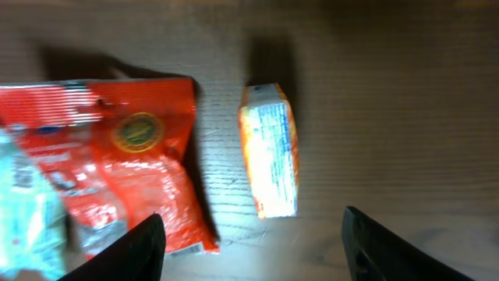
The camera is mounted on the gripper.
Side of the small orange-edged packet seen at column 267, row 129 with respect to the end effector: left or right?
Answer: right
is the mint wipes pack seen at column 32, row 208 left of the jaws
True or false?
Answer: True.
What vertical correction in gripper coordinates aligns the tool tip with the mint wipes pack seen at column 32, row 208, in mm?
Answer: Shift 52 mm down.
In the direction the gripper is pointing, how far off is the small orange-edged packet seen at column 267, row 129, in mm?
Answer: 53 mm more.
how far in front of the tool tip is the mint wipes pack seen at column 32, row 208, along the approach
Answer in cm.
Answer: Roughly 7.5 cm ahead of the tips.
